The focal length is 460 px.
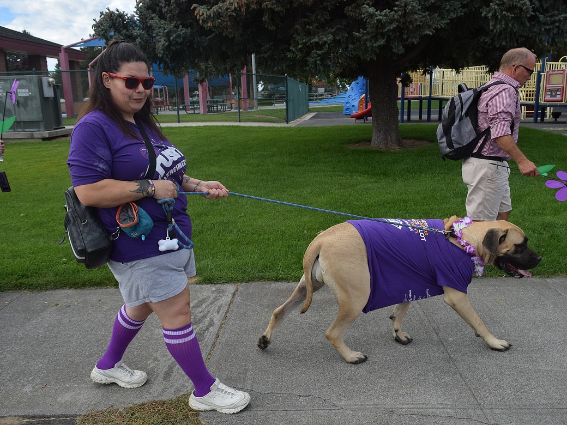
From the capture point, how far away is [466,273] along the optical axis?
3.08 meters

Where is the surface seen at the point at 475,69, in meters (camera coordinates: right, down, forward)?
(8.34, -6.21, 20.05)

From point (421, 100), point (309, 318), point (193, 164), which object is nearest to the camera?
point (309, 318)

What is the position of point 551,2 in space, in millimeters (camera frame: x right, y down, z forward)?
(4951, -3882, 8510)

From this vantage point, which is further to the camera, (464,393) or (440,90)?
(440,90)

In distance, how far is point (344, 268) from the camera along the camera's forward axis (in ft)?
9.56

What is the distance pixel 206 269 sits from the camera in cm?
484

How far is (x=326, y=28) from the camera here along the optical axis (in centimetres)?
919

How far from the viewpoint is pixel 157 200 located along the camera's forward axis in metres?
2.45

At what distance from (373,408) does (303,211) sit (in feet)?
13.7

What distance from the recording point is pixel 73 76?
26.9 metres

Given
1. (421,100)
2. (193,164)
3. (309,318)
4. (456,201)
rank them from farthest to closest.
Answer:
(421,100), (193,164), (456,201), (309,318)

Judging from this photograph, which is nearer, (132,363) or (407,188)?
(132,363)

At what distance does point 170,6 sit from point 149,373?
907cm

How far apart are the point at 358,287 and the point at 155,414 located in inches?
56.1

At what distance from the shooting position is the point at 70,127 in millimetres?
18885

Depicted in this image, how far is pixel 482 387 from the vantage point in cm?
289

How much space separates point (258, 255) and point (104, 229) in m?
2.81

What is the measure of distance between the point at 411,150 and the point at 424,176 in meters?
2.85

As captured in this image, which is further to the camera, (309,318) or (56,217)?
(56,217)

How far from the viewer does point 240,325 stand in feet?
12.3

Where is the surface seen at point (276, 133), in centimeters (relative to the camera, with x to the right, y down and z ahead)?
(-22, -261, 1544)

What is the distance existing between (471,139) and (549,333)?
1702mm
